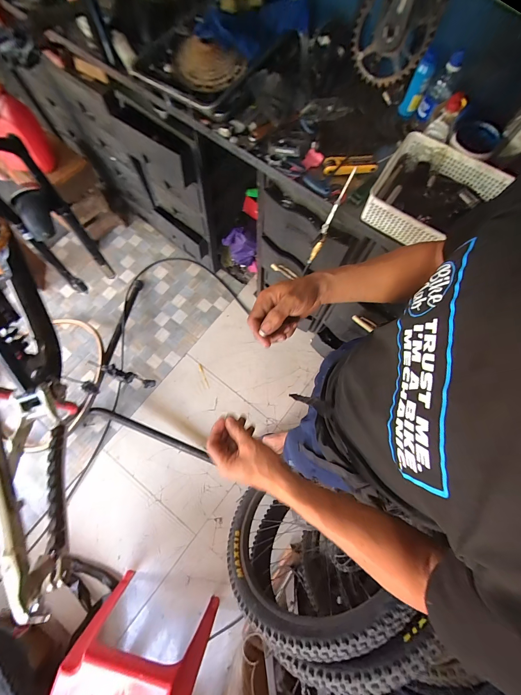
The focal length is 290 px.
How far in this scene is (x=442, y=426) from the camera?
0.753 ft

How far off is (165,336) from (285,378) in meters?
0.670

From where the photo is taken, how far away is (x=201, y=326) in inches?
60.42

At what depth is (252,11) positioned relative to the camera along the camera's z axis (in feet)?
2.591

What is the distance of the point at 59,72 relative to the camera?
1.037m

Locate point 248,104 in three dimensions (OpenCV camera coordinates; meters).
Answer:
(-0.033, -0.658, 0.770)

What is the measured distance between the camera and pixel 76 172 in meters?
1.434

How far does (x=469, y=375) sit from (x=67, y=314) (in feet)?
5.961

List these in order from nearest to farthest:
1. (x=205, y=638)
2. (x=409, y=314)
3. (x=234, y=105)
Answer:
(x=409, y=314), (x=234, y=105), (x=205, y=638)

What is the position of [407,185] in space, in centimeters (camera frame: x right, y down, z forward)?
(38.0, -41.9, 73.8)

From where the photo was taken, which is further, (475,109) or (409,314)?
(475,109)

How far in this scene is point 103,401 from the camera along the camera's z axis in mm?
1461

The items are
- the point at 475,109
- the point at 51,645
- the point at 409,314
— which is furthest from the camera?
the point at 51,645

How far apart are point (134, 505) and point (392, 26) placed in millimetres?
1728

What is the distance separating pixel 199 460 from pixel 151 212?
1293 millimetres

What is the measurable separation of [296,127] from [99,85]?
791mm

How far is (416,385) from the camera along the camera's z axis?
0.271 m

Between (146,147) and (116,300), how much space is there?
0.826 m

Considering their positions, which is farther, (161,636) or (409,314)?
(161,636)

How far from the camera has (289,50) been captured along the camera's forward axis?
79.4 centimetres

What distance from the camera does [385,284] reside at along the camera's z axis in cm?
46.4

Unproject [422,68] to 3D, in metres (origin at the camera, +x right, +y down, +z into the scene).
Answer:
(0.378, -0.651, 0.665)

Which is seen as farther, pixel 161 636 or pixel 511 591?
pixel 161 636
